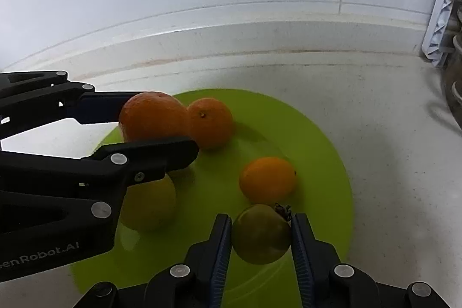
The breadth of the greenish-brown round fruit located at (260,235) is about 0.026m.
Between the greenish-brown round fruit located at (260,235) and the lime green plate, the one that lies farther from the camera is the lime green plate.
